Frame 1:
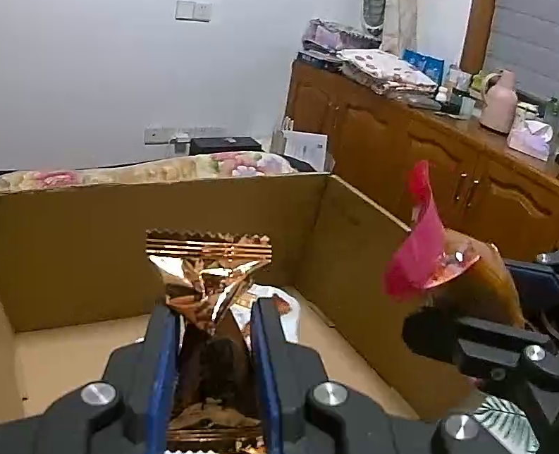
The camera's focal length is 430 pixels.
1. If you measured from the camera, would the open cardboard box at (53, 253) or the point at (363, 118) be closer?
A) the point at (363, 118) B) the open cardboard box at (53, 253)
B
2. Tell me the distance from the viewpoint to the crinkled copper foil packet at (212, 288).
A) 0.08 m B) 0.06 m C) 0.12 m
C
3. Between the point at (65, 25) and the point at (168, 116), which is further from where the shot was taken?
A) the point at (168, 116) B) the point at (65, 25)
A
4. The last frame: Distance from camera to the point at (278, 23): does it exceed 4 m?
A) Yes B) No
B
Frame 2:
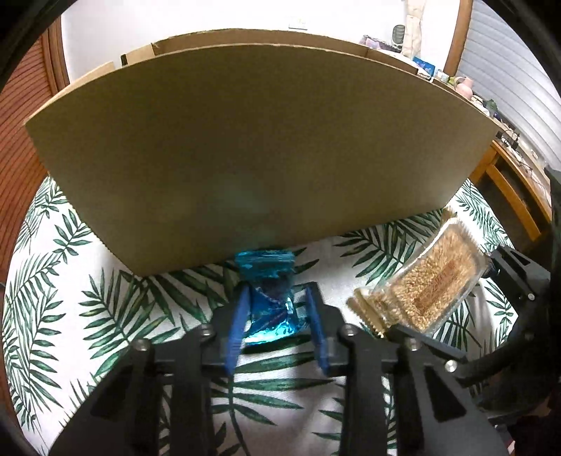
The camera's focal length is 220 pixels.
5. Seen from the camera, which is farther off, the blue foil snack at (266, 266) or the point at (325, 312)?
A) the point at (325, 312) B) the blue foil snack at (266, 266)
B
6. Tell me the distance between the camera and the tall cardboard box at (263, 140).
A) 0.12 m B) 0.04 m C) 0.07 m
C
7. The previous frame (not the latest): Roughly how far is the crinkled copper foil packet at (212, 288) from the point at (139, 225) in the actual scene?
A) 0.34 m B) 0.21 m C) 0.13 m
B
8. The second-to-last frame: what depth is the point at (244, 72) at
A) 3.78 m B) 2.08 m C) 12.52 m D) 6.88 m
B
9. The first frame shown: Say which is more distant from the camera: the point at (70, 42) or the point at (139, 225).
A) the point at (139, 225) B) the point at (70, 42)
B
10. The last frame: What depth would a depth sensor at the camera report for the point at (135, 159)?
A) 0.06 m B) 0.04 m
A
